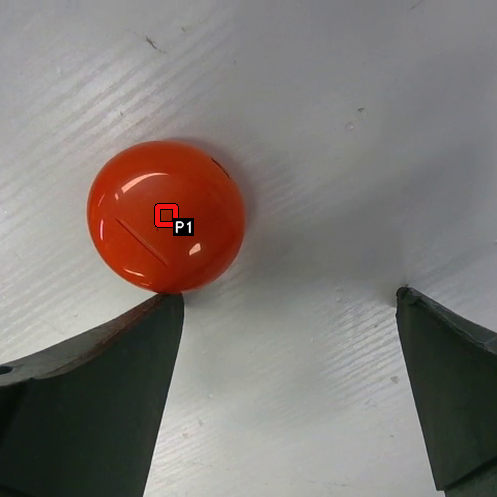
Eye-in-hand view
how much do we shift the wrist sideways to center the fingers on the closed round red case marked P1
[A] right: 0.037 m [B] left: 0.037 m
B
